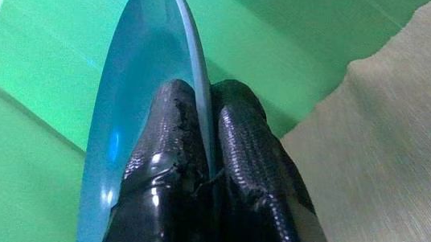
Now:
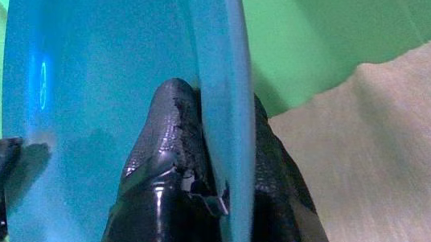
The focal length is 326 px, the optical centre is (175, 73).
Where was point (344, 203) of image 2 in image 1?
[361, 207]
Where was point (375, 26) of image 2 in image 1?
[349, 24]
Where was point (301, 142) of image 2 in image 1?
[314, 154]
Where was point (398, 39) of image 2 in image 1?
[375, 30]
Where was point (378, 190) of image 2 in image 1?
[388, 186]
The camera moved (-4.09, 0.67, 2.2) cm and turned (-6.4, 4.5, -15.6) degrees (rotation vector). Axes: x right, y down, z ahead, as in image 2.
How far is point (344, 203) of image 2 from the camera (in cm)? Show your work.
Same point in image 1: (361, 207)
Lens distortion: small
With the camera's turn undone = (361, 207) rotated by (6.4, -4.5, 15.6) degrees = (287, 200)
Disparity in x = 287 - 344 = -57 px
Pixels from centre = 287 - 175 = 112 px
Depth = (focal length * move right - pixels from centre * move ahead) / disparity = (326 * (-4.09) - 112 * 2.2) / (-57) = (-1333.34 - 246.4) / (-57) = -1579.74 / (-57) = 27.7 cm
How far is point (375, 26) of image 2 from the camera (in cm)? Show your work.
Same point in image 1: (349, 24)
Lens distortion: small
With the camera's turn undone = (349, 24) rotated by (6.4, -4.5, 15.6) degrees = (331, 34)
Disparity in x = 331 - 375 = -44 px
Pixels from centre = 331 - 175 = 156 px
Depth = (focal length * move right - pixels from centre * move ahead) / disparity = (326 * (-4.09) - 156 * 2.2) / (-44) = (-1333.34 - 343.2) / (-44) = -1676.54 / (-44) = 38.1 cm
